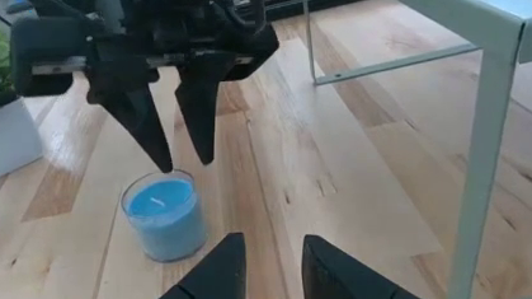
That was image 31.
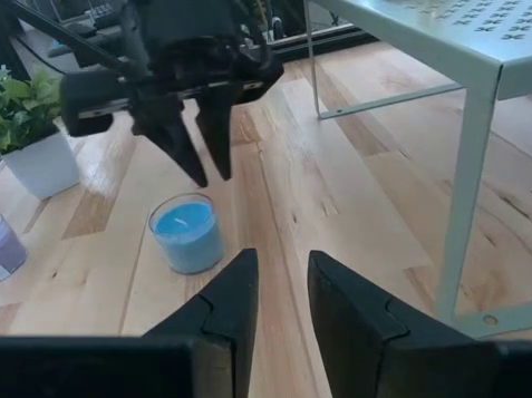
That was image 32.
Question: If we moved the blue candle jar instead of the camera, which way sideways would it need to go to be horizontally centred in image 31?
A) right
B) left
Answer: A

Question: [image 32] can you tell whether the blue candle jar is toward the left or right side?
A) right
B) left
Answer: B

